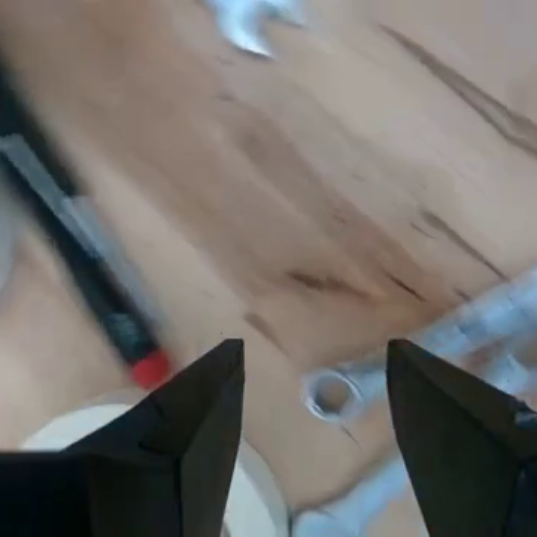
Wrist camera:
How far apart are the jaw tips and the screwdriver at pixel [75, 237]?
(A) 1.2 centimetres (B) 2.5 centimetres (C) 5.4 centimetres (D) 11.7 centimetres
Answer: (D) 11.7 centimetres
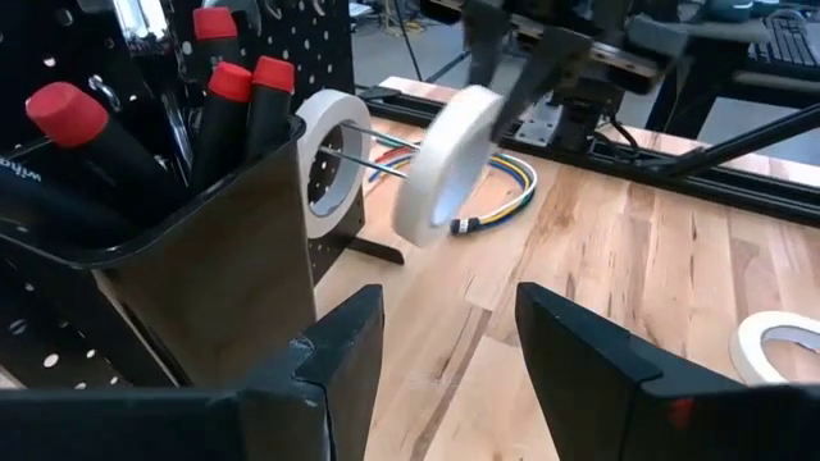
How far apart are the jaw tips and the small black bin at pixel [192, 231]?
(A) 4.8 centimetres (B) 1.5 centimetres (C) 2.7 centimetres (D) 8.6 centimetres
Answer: (D) 8.6 centimetres
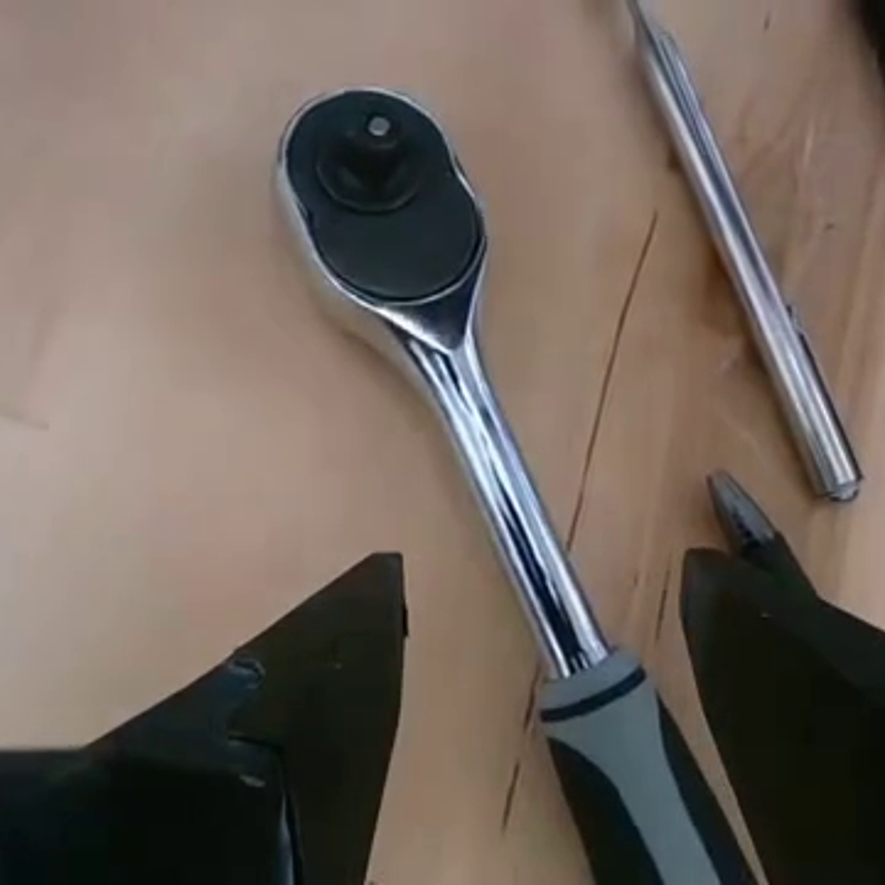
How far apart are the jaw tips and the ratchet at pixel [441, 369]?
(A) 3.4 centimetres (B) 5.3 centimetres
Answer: (B) 5.3 centimetres
